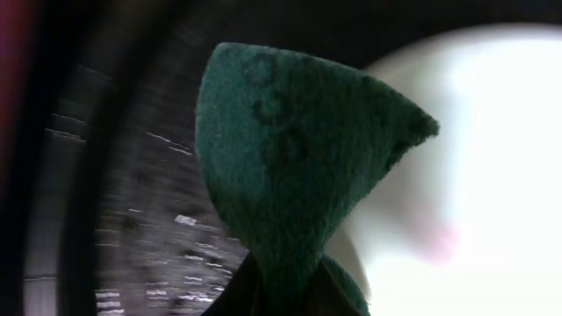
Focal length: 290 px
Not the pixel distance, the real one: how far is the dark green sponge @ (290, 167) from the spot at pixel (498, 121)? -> 104 mm
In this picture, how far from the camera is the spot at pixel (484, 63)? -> 117 mm
